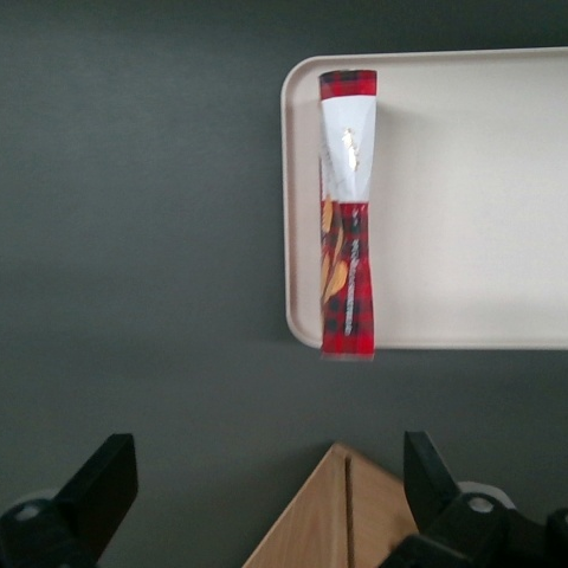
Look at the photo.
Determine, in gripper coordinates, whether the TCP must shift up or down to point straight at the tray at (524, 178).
up
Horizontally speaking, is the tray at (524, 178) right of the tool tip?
yes
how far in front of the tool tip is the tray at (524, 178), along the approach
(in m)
0.263
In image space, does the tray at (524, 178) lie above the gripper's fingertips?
yes
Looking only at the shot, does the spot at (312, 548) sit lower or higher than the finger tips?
lower
